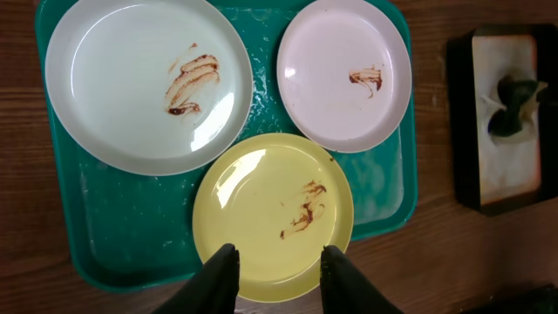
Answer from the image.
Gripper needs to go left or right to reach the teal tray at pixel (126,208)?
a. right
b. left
b
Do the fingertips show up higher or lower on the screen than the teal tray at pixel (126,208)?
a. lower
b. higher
a
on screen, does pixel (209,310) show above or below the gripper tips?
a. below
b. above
a
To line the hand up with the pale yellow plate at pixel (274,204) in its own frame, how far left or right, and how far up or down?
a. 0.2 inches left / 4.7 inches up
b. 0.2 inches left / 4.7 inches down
b
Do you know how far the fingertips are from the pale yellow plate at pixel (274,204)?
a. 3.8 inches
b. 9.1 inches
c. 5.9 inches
b
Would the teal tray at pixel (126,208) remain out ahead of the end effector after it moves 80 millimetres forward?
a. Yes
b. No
a
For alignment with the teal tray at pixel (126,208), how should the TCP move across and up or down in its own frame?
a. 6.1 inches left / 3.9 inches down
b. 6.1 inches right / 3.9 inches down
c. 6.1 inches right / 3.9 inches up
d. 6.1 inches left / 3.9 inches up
a
